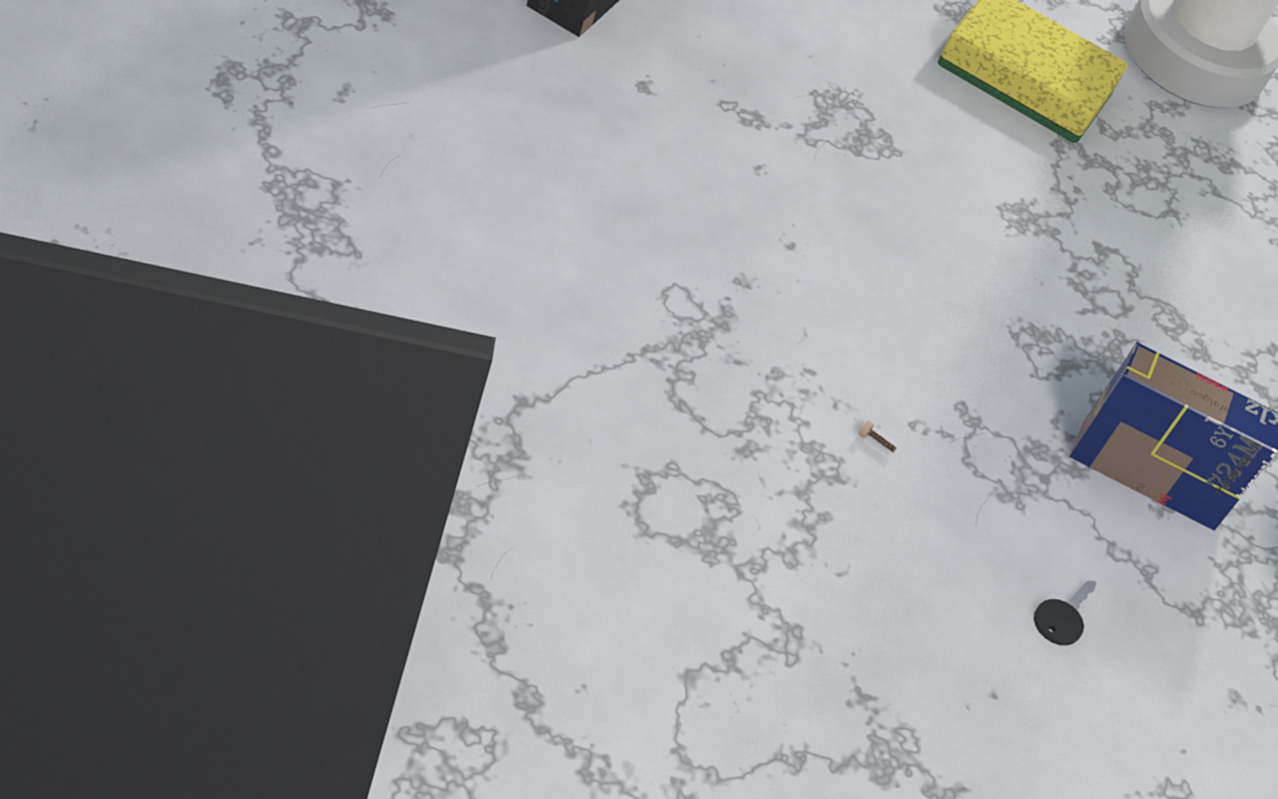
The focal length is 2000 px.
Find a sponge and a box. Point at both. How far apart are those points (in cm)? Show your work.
Sponge: at (1032, 65), depth ≈ 127.6 cm
Box: at (1177, 436), depth ≈ 106.6 cm
Gap in the image plane ≈ 23.5 cm
Depth gap = 127.6 - 106.6 = 21.0 cm
Distance = √(gap in the image plane² + depth gap²) = √(23.5² + 21.0²) = 31.5 cm
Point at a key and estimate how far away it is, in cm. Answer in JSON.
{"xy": [1062, 617], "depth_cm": 103.3}
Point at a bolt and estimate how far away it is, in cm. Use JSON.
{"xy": [875, 435], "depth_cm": 107.7}
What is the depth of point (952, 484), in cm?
107.6
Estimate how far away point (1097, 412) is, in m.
1.080
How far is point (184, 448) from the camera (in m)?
0.550
